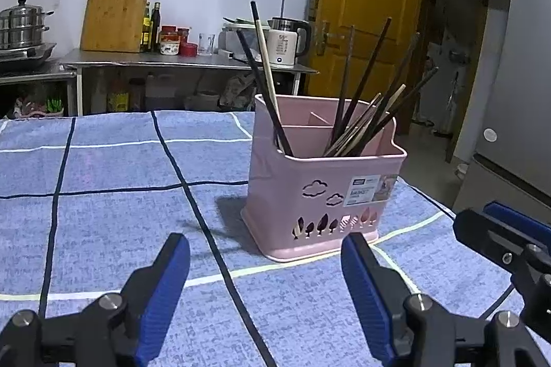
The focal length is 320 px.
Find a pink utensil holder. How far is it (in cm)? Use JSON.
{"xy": [307, 201], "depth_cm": 28.4}
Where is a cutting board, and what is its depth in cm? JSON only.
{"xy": [114, 17], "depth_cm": 136.5}
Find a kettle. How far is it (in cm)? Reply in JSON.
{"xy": [283, 43], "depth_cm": 140.1}
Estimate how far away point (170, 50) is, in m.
1.480
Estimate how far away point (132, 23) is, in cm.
140.5
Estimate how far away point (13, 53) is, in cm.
93.8
